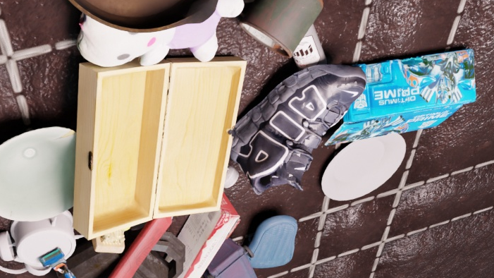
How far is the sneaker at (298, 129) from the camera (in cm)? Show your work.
Edge pixels: (339, 65), (256, 193)
True size across the line of sight ≈ 23.3 cm
Size in pixels = √((339 - 256)² + (193 - 65)²) = 153 px
Focal length ≈ 650 px
Depth = focal length · true size / size in pixels = 650 · 23.3 / 153 = 99.0 cm
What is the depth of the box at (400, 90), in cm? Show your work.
Edge pixels: (325, 143), (473, 50)
True size across the line of sight ≈ 29.4 cm
Size in pixels = √((473 - 325)² + (143 - 50)²) = 175 px
Depth = focal length · true size / size in pixels = 650 · 29.4 / 175 = 109.2 cm
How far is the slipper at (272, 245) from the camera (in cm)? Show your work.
Edge pixels: (272, 216), (272, 267)
True size across the line of sight ≈ 10.2 cm
Size in pixels = 267 - 216 = 51 px
Depth = focal length · true size / size in pixels = 650 · 10.2 / 51 = 130.0 cm
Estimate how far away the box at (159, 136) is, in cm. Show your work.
Edge pixels: (90, 63), (90, 239)
True size across the line of sight ≈ 25.7 cm
Size in pixels = 239 - 63 = 176 px
Depth = focal length · true size / size in pixels = 650 · 25.7 / 176 = 94.9 cm
